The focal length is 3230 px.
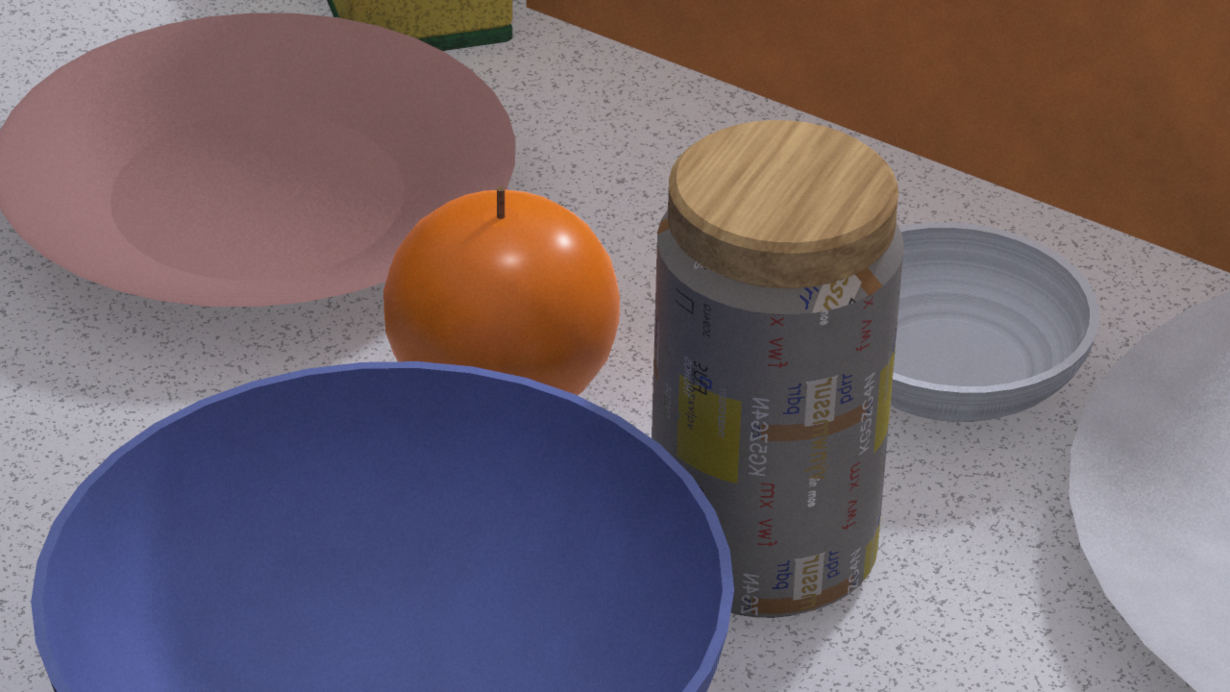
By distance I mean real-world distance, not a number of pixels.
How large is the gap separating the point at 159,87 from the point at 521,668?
0.314 meters

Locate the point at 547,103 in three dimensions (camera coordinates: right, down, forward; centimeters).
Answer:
(-2.4, -8.6, 113.8)

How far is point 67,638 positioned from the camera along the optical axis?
0.846m

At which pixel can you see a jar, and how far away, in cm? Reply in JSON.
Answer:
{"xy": [780, 352], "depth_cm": 86.1}

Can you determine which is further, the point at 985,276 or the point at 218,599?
the point at 985,276

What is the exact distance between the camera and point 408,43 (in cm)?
112.9

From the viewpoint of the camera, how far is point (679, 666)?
2.818ft

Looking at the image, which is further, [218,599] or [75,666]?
[218,599]

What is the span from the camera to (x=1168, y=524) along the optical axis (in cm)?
94.6

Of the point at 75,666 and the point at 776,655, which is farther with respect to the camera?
the point at 776,655

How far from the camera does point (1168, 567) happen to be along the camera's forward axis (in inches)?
36.57

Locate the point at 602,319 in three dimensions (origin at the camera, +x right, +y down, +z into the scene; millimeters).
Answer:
(-4, -8, 970)

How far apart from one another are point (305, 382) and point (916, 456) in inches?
7.77

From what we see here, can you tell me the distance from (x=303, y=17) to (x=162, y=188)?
0.093 m

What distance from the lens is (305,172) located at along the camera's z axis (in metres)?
1.095

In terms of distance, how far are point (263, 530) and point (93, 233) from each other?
0.607ft

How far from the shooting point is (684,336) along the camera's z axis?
873 mm

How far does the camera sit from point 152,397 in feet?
3.292
